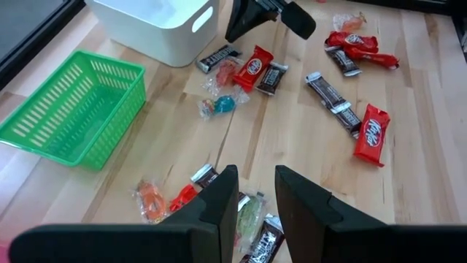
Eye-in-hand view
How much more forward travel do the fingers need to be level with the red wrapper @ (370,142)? 0.194 m more.
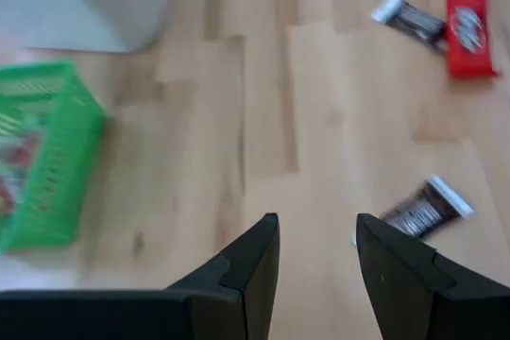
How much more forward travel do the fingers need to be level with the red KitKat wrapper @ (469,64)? 0.153 m more.
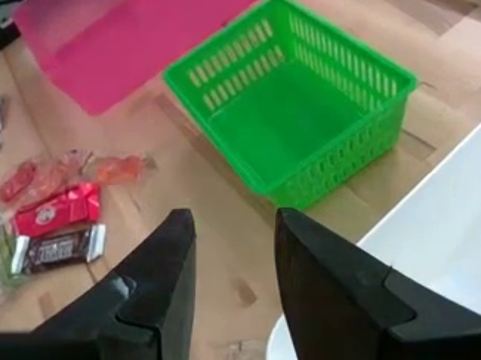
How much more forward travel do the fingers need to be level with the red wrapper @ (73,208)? 0.249 m more.
